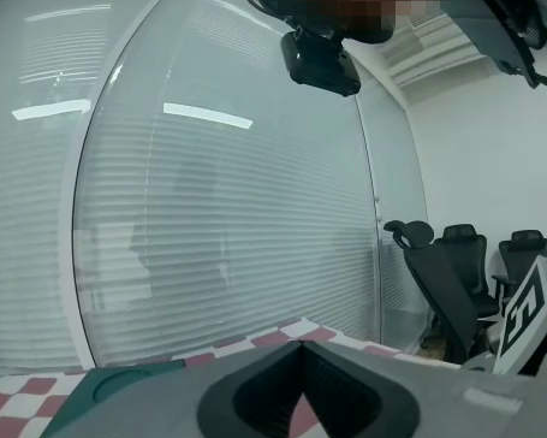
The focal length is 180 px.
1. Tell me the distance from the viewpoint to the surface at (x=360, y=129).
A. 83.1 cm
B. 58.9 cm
A
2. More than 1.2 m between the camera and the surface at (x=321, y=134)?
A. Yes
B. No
B
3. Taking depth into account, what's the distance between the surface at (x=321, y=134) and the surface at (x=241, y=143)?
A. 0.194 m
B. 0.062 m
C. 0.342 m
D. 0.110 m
C
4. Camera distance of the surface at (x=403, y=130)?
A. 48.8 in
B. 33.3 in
A
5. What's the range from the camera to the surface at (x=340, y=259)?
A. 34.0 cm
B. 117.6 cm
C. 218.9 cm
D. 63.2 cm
D
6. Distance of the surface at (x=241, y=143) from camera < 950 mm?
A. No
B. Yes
B
